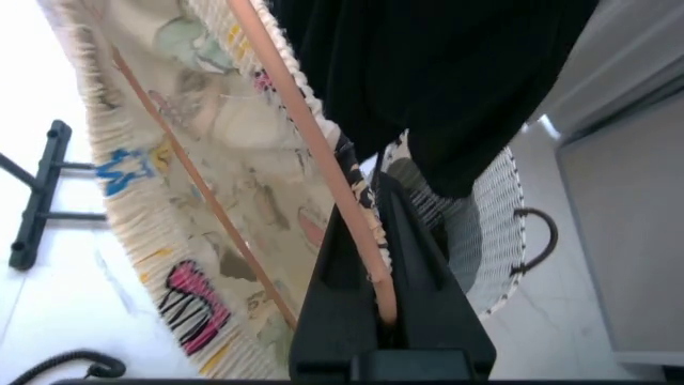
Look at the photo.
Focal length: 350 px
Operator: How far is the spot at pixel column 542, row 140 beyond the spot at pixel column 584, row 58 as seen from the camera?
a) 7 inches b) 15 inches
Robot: b) 15 inches
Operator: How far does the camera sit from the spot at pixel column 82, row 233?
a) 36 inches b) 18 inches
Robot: a) 36 inches
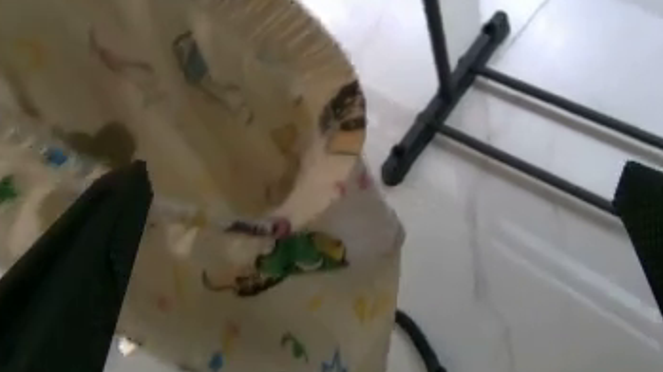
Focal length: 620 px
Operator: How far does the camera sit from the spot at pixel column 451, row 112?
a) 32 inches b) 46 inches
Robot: b) 46 inches
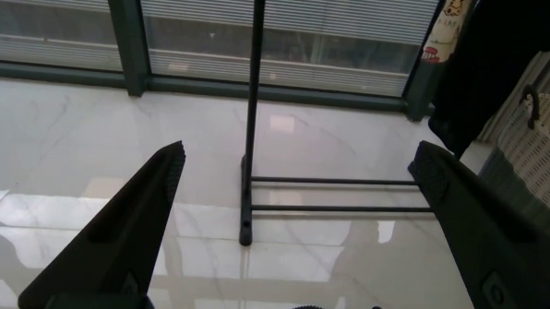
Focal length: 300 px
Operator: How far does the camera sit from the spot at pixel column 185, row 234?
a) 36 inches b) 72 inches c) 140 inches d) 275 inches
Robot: a) 36 inches
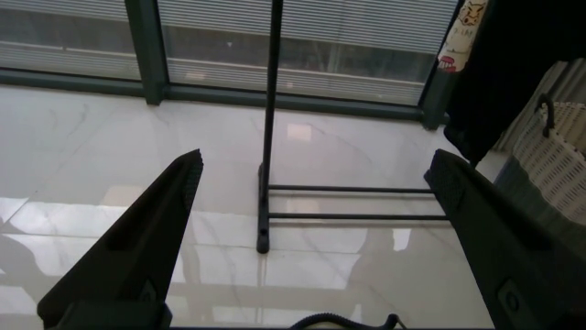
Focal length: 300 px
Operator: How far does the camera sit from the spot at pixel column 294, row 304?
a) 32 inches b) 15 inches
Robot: a) 32 inches
